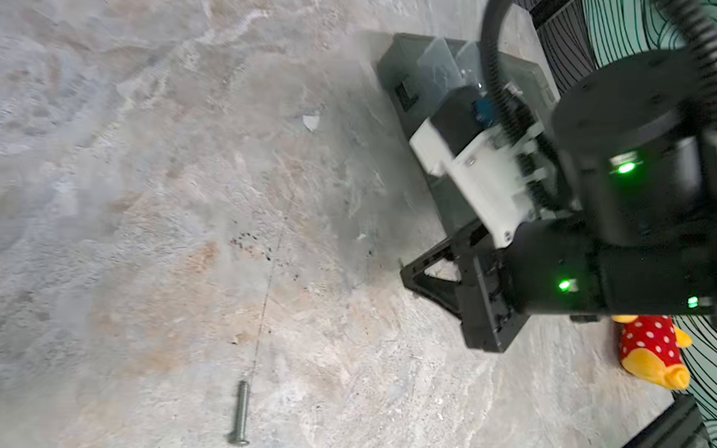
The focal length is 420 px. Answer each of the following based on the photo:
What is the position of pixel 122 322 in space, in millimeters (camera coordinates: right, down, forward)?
(-141, 57, 263)

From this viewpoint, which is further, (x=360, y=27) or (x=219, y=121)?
(x=360, y=27)

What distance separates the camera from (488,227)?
0.26m

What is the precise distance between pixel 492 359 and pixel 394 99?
0.29 metres

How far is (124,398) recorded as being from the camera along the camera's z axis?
248 mm

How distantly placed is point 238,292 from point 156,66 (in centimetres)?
17.3

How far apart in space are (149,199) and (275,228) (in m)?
0.09

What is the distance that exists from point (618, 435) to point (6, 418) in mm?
604

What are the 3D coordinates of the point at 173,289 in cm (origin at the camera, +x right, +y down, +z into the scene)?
(-12.1, 4.2, 28.5)

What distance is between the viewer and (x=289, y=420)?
0.29 meters

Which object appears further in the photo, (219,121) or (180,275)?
(219,121)

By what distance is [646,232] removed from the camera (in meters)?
0.18

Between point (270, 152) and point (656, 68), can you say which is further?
point (270, 152)

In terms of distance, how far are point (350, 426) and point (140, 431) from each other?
141mm

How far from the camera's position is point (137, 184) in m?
0.30

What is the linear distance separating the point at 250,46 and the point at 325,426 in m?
0.31

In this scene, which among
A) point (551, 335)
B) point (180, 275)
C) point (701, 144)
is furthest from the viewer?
point (551, 335)

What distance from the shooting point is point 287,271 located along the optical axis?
334 millimetres

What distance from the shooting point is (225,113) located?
1.180 feet

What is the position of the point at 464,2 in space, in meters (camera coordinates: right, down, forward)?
(0.169, -0.323, 0.678)

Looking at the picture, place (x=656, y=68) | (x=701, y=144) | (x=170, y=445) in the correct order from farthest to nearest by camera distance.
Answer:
(x=170, y=445)
(x=656, y=68)
(x=701, y=144)

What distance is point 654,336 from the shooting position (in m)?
0.53

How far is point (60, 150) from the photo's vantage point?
11.15 inches
